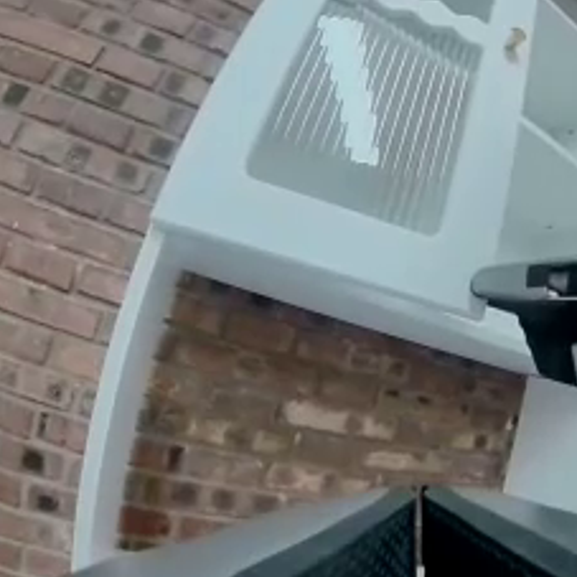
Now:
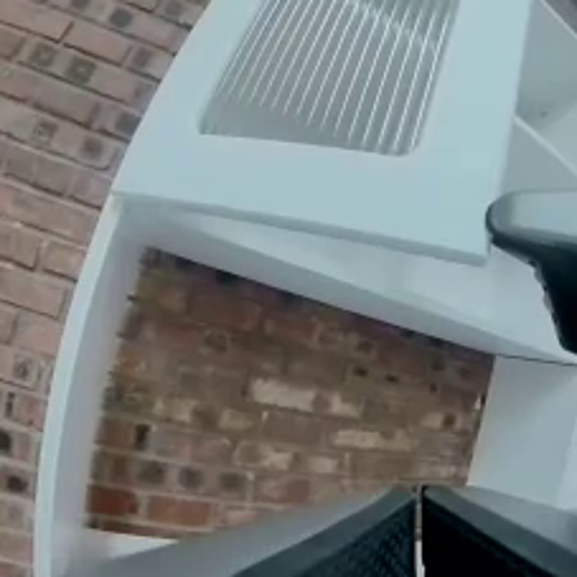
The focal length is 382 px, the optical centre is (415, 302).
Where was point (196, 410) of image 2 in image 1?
[230, 432]
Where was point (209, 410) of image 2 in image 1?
[243, 432]
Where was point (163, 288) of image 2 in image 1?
[198, 311]
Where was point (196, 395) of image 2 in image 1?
[230, 417]
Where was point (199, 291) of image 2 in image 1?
[233, 313]
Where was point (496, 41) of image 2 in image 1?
moved
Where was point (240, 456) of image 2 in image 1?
[273, 478]
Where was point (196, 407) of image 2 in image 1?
[230, 429]
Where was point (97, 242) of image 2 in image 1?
[141, 267]
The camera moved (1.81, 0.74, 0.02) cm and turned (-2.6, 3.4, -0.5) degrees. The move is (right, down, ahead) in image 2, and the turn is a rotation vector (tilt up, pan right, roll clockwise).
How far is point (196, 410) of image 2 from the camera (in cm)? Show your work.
Same point in image 1: (230, 432)
Lens distortion: too large to triangulate
Depth ≈ 57.1 cm
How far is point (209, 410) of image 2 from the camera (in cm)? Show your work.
Same point in image 1: (243, 432)
Lens distortion: too large to triangulate
Depth ≈ 58.3 cm
